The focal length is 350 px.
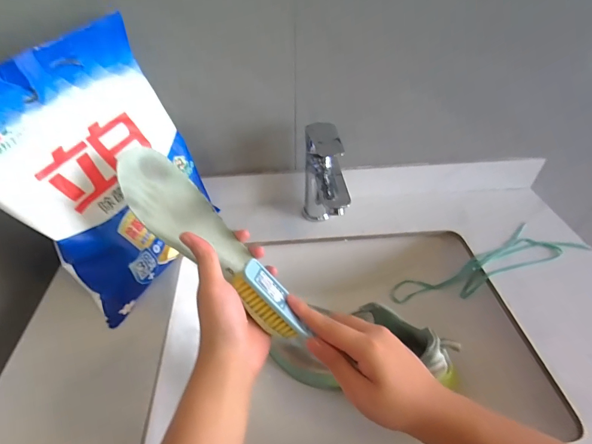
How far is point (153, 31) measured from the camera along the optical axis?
0.476 meters

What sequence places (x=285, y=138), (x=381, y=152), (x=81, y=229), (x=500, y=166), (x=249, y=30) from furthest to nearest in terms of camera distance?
(x=381, y=152) > (x=500, y=166) > (x=285, y=138) > (x=249, y=30) > (x=81, y=229)

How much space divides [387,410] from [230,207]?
40.4cm

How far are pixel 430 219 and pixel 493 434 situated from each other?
1.156ft

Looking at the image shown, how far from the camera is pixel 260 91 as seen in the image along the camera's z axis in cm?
50.6

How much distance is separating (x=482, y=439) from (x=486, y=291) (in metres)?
0.251

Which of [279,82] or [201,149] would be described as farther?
[201,149]

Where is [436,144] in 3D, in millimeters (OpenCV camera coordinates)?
(271, -149, 678)

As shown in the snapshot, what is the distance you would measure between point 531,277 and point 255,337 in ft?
1.283

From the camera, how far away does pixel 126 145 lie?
1.424 ft

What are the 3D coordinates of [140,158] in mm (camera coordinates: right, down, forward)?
(-180, -73, 394)

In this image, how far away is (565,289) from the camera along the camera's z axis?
1.533 feet

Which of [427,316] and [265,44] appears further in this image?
[427,316]

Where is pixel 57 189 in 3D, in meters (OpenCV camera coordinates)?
(-0.258, -0.035, 0.366)

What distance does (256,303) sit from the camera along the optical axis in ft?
1.102

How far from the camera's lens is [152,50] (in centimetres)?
48.7

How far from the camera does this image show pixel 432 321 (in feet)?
1.773

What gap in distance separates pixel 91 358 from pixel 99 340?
2.2cm

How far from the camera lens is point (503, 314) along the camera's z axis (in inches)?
18.00

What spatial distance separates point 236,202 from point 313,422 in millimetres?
356

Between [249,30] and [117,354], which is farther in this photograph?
[249,30]

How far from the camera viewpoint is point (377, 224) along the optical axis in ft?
1.925

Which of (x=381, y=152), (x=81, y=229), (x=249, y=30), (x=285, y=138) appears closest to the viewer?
(x=81, y=229)
